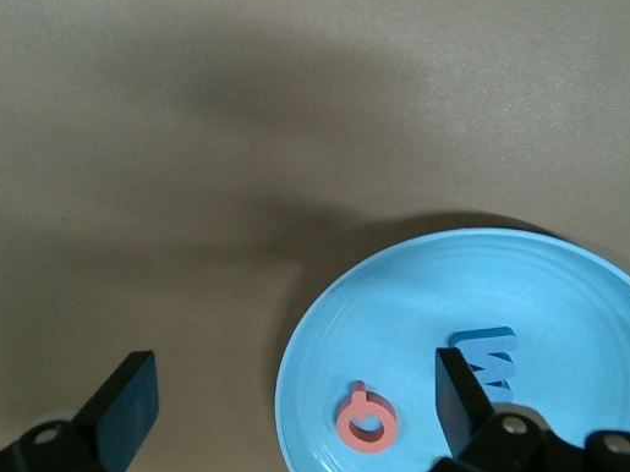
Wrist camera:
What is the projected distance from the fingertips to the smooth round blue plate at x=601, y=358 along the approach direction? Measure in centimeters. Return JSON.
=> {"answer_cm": 6.3}
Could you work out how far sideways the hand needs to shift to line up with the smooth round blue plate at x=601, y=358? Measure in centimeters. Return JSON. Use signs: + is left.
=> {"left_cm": -14.6}
